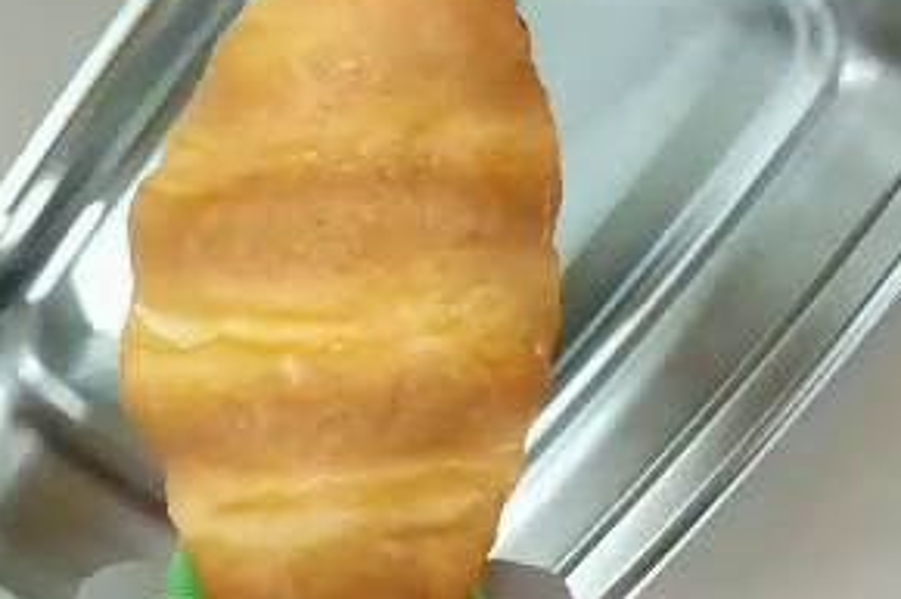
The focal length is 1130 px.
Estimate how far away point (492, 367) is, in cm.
10.4
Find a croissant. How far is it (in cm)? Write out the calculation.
Pixel: (346, 283)
Endpoints: (123, 369), (545, 392)
Size in pixels = sqrt((545 - 123)^2 + (392 - 369)^2) = 423 px
Physical size ≈ 4.2 cm
Depth = focal length * physical size / size in pixels = 1130 * 4.2 / 423 = 11.2 cm
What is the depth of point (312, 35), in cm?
10.6
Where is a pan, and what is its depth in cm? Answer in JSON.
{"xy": [722, 97], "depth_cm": 21.5}
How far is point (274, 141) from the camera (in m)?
0.106
